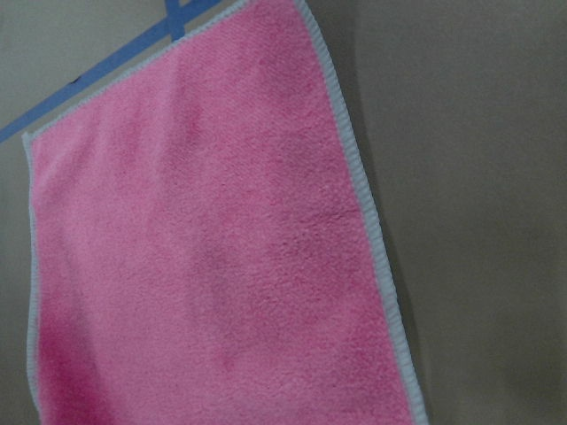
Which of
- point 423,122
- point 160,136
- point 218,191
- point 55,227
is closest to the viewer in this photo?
point 423,122

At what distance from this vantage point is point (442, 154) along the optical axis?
0.155 metres

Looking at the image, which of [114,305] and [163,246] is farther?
[114,305]

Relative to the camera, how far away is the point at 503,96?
0.472 ft

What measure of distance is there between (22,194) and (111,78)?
130 millimetres

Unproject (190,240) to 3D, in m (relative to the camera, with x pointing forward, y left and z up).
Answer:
(0.215, 0.049, -0.015)

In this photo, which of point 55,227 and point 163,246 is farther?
point 55,227

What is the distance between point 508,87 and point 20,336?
14.31 inches

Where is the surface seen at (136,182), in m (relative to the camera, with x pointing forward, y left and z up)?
(0.237, 0.085, 0.016)

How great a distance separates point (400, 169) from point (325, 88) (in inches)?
1.91

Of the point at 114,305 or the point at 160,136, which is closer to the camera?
the point at 160,136

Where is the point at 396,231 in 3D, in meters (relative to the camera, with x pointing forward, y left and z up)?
(0.165, -0.045, -0.008)

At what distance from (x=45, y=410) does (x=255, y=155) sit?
22.7cm

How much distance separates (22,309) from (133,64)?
212mm

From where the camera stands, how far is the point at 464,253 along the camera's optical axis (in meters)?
0.152

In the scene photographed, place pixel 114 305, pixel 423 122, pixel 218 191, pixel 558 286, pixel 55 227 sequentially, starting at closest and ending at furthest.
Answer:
pixel 558 286 < pixel 423 122 < pixel 218 191 < pixel 114 305 < pixel 55 227

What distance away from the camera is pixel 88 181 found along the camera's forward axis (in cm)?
26.2

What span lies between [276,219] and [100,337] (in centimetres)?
15.2

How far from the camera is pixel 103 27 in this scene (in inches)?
10.12

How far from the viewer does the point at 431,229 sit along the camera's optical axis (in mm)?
158

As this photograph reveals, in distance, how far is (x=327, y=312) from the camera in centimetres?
17.6

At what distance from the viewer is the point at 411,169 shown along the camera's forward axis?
161 millimetres

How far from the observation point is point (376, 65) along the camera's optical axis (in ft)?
0.549
